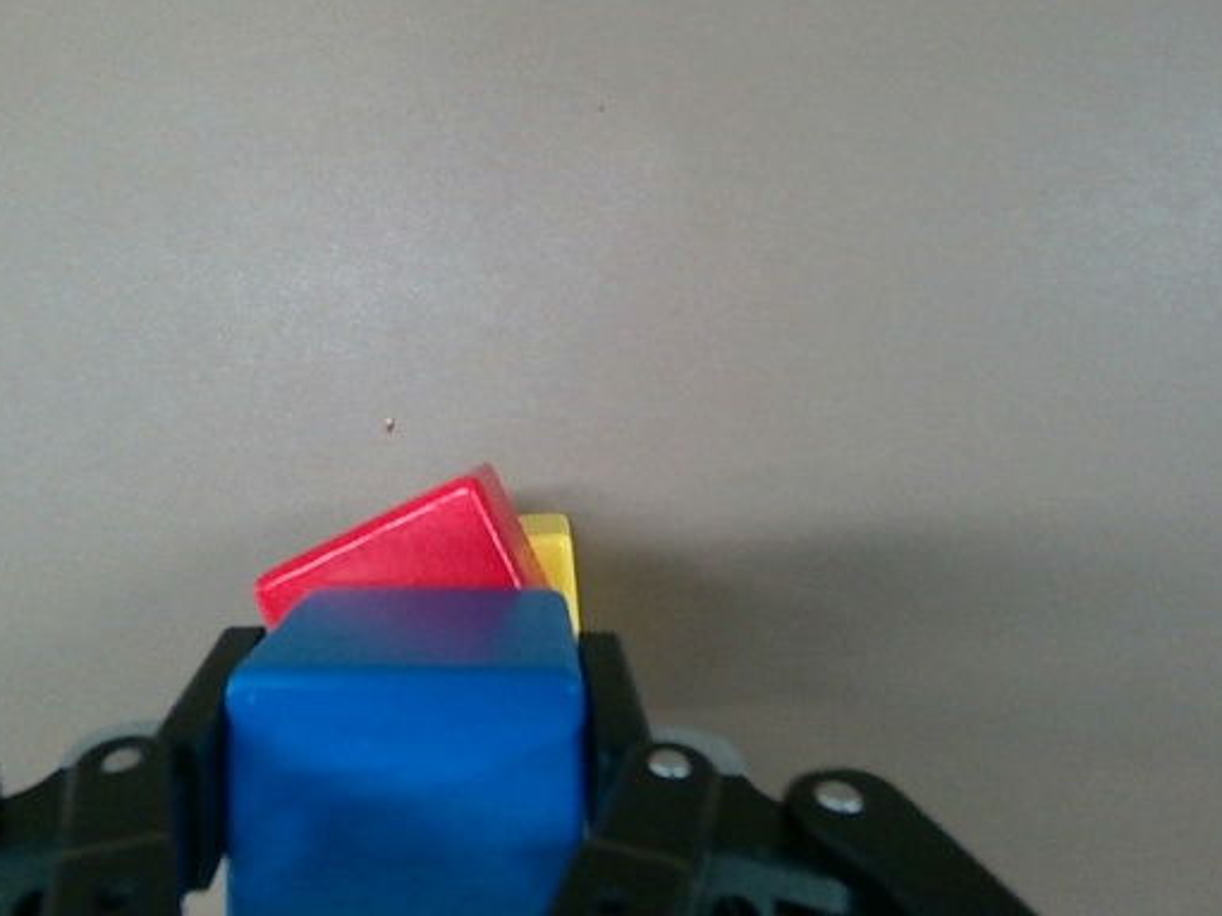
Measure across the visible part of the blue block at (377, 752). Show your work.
Actual size ≈ 4.7 cm
Opposite edges: (228, 752), (584, 752)
Size in pixels = 584 - 228 = 356 px
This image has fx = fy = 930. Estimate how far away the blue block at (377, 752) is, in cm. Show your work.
Distance = focal length · actual size / size in pixels = 930 · 4.7 / 356 = 12.3 cm
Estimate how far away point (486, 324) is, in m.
0.280
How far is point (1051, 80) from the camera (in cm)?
27.6
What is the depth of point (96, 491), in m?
0.284
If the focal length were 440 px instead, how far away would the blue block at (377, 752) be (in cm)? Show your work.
Distance = focal length · actual size / size in pixels = 440 · 4.7 / 356 = 5.8 cm
